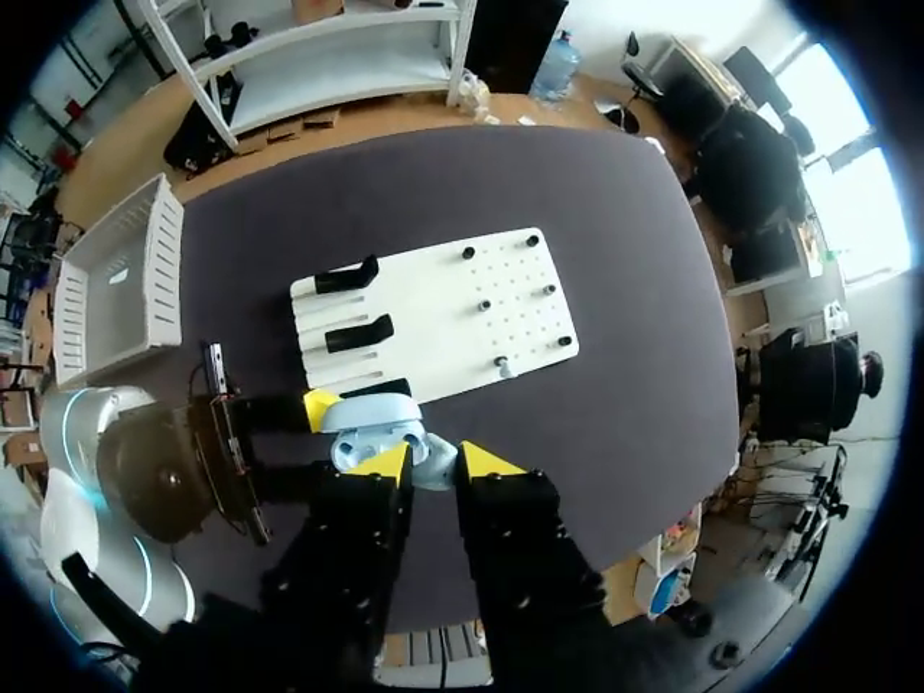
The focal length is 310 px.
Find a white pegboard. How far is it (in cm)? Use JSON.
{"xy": [443, 347], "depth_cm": 31.4}
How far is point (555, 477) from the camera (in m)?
0.317
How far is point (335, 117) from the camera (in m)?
1.106
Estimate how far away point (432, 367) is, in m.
0.310
